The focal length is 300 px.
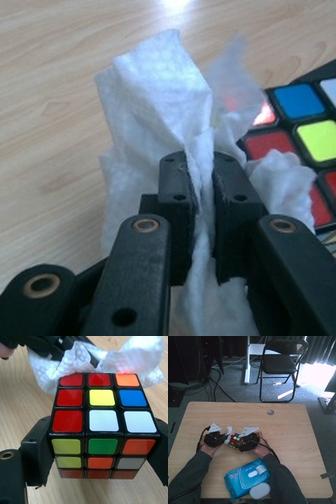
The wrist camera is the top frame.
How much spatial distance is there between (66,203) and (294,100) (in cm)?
13.0

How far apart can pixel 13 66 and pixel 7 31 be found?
0.050m

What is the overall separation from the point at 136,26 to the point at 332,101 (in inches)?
9.08

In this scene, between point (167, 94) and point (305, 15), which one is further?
point (305, 15)

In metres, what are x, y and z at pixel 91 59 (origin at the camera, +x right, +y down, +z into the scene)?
(-0.064, -0.090, 0.253)

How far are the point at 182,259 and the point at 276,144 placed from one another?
50 millimetres

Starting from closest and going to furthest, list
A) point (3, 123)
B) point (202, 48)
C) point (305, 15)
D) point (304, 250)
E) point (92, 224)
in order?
1. point (304, 250)
2. point (92, 224)
3. point (3, 123)
4. point (202, 48)
5. point (305, 15)

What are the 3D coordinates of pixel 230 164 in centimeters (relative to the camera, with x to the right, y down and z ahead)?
(1.8, -0.1, 8.8)

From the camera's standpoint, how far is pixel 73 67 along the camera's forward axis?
24.4 cm

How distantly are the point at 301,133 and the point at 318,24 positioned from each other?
0.987 feet

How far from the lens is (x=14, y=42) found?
25.4cm

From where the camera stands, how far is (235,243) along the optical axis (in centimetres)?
7.4

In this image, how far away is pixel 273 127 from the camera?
102 mm

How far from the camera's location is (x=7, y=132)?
0.199 m

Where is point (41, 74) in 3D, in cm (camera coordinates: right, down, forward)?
(-9.8, -7.2, 23.5)

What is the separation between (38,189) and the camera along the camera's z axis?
177mm

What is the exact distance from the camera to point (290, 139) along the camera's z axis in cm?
10.3

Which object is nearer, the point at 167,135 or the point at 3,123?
the point at 167,135

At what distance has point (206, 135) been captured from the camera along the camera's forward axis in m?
0.087

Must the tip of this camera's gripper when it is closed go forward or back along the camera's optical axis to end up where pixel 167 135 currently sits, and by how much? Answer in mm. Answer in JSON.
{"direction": "back", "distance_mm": 21}

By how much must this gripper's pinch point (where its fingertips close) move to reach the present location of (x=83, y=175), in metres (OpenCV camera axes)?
(-0.062, -0.003, 0.073)

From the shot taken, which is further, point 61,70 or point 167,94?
point 61,70

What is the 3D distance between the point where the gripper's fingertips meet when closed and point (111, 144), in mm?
104

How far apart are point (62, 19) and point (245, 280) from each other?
0.957 ft

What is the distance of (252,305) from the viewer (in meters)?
0.071

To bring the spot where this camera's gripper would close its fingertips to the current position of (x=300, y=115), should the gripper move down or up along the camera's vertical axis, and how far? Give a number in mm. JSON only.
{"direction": "up", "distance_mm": 26}

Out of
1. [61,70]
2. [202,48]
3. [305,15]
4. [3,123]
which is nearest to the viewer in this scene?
[3,123]
